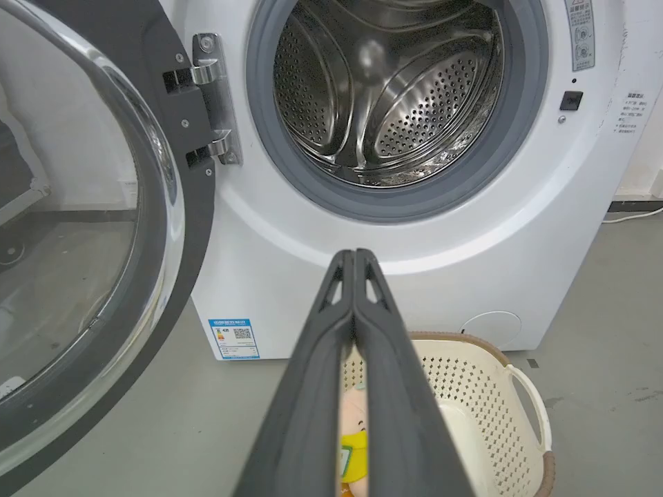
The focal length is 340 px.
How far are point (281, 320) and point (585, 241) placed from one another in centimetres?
48.5

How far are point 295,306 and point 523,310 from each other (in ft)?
1.265

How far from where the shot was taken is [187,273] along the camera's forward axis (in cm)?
38.9

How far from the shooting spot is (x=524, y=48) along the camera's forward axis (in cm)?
33.3

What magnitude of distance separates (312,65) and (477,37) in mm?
338

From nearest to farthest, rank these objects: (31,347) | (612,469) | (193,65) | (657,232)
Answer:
(31,347)
(193,65)
(612,469)
(657,232)

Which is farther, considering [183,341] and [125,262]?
[183,341]

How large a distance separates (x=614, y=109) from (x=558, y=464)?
1.702 ft

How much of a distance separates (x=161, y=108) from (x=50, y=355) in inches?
9.07

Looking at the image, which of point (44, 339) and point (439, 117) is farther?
point (439, 117)

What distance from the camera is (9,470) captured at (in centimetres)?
21.7

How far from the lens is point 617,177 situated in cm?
39.4

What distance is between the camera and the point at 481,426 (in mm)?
517

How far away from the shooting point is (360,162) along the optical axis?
0.799 m

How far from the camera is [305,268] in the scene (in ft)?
1.644

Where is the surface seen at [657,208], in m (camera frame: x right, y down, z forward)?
(1.077, -0.130, 0.987)

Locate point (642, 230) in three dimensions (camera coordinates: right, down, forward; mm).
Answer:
(963, -55, 936)

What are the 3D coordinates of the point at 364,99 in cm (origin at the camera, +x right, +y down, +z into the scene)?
(7.1, -32.3, 72.1)

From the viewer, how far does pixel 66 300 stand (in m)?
0.300

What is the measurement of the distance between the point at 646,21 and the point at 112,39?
493 mm

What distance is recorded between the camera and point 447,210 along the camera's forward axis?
1.508 ft

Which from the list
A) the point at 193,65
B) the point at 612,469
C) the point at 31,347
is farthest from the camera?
the point at 612,469

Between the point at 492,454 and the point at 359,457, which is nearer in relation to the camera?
the point at 359,457
